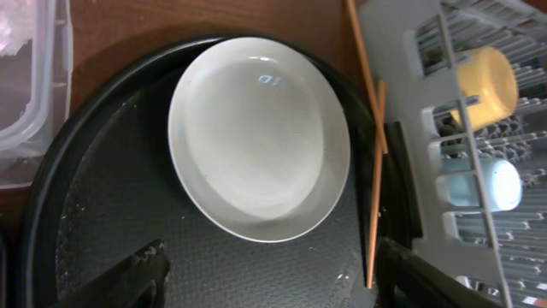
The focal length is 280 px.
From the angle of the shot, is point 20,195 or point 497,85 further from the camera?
point 497,85

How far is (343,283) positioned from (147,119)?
0.251 m

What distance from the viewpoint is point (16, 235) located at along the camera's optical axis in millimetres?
173

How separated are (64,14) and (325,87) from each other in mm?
232

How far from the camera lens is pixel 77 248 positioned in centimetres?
18.6

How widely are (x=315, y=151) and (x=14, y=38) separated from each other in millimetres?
251

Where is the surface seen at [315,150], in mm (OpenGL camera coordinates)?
(45, 5, -300)

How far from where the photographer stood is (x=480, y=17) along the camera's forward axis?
464 millimetres

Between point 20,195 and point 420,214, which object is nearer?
point 20,195

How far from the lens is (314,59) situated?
0.301 meters

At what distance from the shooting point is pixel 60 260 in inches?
7.04

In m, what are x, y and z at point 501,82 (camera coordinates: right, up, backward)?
(0.299, 0.095, -0.361)

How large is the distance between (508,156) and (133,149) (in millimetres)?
640

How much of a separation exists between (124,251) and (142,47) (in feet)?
0.536

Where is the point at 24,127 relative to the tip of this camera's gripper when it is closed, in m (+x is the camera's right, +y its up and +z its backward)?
(-0.092, 0.044, -0.007)

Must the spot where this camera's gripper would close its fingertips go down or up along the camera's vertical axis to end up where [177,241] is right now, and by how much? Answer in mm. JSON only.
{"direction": "down", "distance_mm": 35}

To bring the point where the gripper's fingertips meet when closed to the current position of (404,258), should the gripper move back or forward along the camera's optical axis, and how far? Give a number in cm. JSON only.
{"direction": "back", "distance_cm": 1.9}

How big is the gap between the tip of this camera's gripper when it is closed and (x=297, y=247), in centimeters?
18.9

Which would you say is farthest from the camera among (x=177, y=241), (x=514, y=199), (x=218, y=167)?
(x=514, y=199)

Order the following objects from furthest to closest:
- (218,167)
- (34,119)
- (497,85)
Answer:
(497,85), (218,167), (34,119)

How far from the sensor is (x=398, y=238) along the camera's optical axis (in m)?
0.336

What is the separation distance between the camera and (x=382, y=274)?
0.294ft

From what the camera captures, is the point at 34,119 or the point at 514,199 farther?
the point at 514,199

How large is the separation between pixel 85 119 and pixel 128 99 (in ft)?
0.124

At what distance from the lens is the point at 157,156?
0.730 feet

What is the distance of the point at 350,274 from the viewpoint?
11.84 inches

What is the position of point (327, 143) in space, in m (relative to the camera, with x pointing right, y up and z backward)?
(0.059, 0.012, -0.306)
